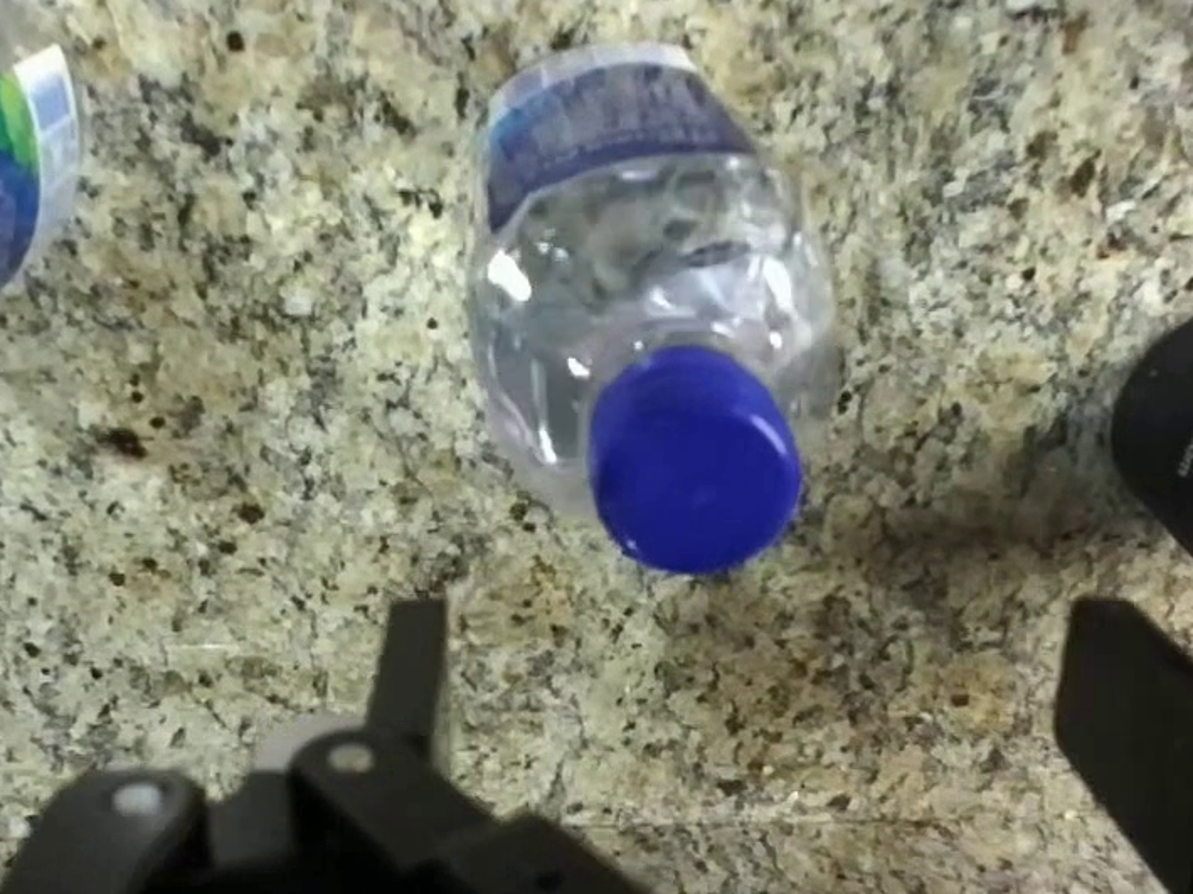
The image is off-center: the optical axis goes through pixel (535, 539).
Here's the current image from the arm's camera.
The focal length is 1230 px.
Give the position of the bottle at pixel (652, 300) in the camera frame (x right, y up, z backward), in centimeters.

(1.9, 3.8, -19.8)

